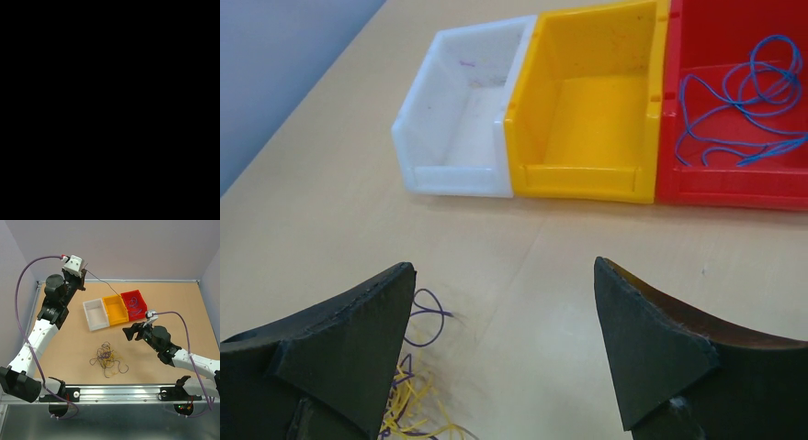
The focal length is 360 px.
(1) For this image, determine the depth of the yellow bin at (588, 102). Measure in m. Number only.
Solution: 0.380
(2) what depth is pixel (703, 351) at
Measure in m. Number only.
Solution: 0.063
(3) depth from camera for the white bin at (461, 120)
Measure in m. Number only.
Solution: 0.431
